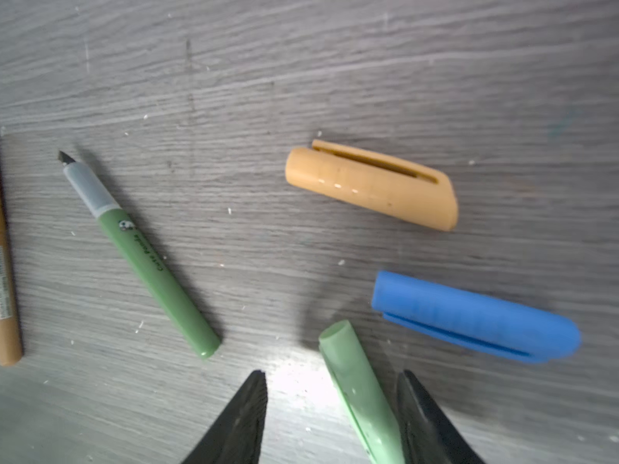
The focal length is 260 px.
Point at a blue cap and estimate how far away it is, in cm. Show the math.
Position in the image: (472, 317)
Edges: (468, 348), (482, 295)
Apparent size = √((482 − 468)² + (348 − 295)²) = 55 px
True size ≈ 1.8 cm
Depth = focal length × true size / apparent size = 260 × 1.8 / 55 = 8.5 cm
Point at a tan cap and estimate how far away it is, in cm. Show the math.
Position in the image: (371, 185)
Edges: (289, 154), (458, 207)
Apparent size = √((458 − 289)² + (207 − 154)²) = 177 px
True size ≈ 5.8 cm
Depth = focal length × true size / apparent size = 260 × 5.8 / 177 = 8.5 cm
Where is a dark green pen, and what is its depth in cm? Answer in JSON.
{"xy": [155, 273], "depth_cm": 12.0}
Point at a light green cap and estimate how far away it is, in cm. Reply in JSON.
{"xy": [355, 389], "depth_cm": 9.4}
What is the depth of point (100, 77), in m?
0.128
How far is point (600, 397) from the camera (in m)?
0.081
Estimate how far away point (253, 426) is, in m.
0.078
